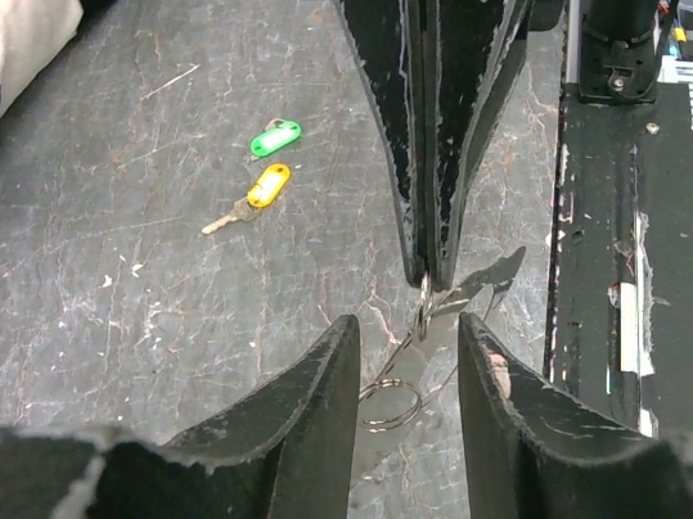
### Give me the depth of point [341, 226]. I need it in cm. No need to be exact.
Approximately 46 centimeters

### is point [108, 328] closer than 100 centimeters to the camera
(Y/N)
Y

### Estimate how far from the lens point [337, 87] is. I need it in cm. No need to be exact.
Approximately 55 centimeters

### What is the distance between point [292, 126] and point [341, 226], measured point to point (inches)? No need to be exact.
Approximately 5 inches

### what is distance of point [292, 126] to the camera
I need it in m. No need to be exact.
Approximately 0.52 meters

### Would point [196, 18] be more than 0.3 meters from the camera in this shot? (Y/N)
Y

